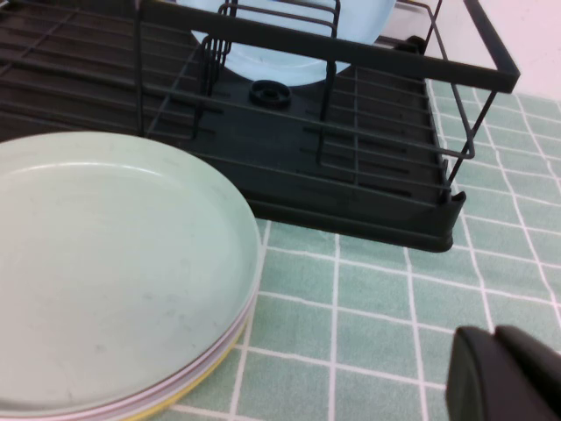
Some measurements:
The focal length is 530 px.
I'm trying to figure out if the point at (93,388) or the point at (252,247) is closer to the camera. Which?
the point at (93,388)
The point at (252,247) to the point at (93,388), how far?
108 mm
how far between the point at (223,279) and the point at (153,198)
78 mm
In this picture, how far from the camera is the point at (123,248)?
303 mm
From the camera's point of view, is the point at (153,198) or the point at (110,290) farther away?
the point at (153,198)
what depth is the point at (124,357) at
253 mm
